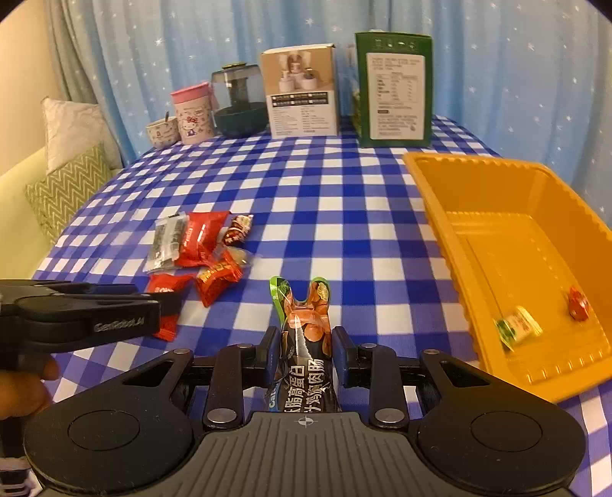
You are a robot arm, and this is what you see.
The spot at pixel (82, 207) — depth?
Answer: 43.6 centimetres.
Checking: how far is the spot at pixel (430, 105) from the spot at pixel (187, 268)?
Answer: 44.2 centimetres.
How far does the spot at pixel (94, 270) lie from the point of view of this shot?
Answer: 29.6 centimetres.
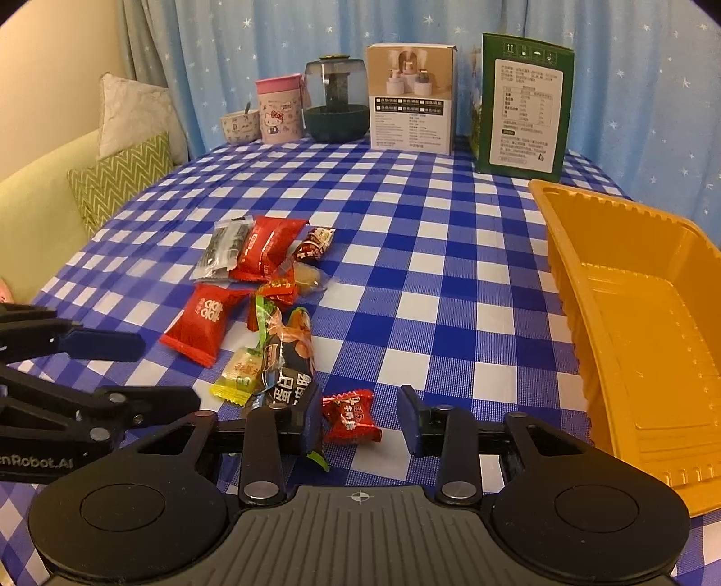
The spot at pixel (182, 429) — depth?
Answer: 7.7 centimetres.
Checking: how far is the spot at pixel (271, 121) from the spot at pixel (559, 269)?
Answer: 58.5 centimetres.
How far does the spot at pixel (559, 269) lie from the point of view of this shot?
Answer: 22.3 centimetres.
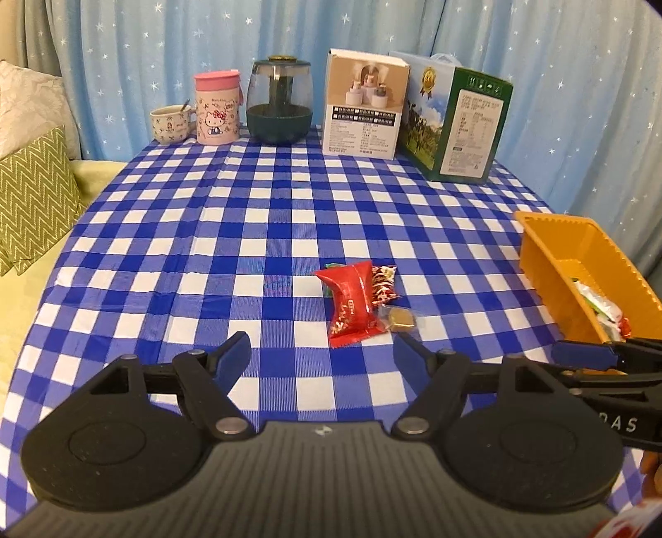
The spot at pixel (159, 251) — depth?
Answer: 31.1 centimetres.
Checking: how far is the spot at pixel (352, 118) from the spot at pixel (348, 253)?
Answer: 28.6 centimetres.
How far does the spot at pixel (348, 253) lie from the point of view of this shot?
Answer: 34.0 centimetres.
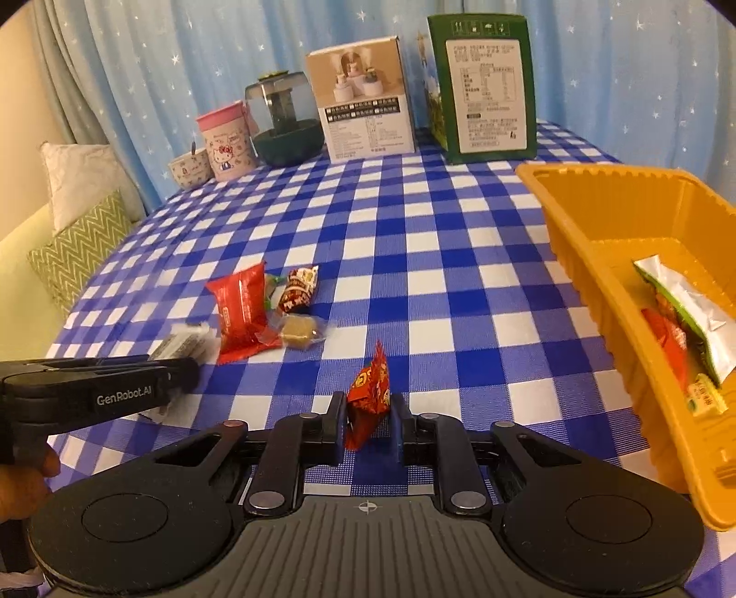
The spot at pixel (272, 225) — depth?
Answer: 37.4 centimetres.
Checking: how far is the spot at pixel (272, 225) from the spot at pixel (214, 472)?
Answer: 34.9 centimetres.
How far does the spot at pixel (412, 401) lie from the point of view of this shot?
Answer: 18.8 centimetres.
